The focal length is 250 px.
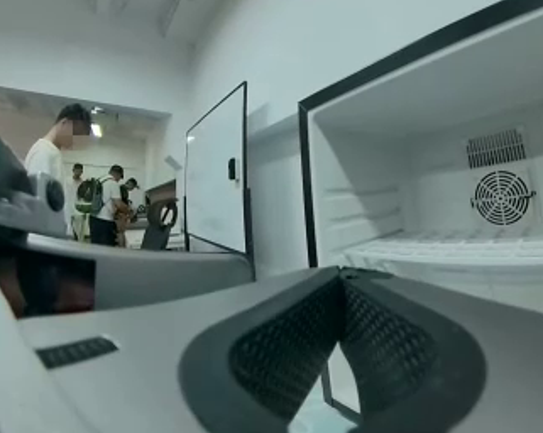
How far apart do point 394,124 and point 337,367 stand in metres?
0.357

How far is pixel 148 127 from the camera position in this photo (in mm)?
3460

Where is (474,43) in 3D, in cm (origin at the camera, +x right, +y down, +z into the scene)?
(15.6, -12.9, 12.5)

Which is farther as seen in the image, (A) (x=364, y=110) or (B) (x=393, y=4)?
(B) (x=393, y=4)

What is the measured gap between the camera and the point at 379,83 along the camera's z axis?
0.216 metres

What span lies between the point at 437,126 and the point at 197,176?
180.7cm

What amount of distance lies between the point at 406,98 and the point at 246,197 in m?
1.022

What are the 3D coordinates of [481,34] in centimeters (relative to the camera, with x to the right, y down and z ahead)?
(15.9, -13.4, 11.8)

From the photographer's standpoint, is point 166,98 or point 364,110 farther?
point 166,98

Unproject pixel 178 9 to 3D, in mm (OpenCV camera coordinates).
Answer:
(-1126, -2070, 2141)

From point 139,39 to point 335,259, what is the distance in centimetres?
342.5

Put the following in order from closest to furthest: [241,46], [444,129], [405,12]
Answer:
1. [444,129]
2. [405,12]
3. [241,46]

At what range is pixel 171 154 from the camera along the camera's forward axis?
290.2 centimetres

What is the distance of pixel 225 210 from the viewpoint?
1.415m

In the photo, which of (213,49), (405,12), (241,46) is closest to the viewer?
(405,12)

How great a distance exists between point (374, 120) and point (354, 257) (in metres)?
0.196

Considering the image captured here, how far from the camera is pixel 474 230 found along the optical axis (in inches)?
12.56

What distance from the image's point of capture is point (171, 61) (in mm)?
2708

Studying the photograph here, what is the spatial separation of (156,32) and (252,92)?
2.207 metres

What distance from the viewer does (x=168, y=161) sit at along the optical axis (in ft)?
9.674

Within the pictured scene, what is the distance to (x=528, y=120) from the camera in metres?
0.216

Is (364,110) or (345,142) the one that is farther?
(345,142)

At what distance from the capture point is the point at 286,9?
1.135 meters
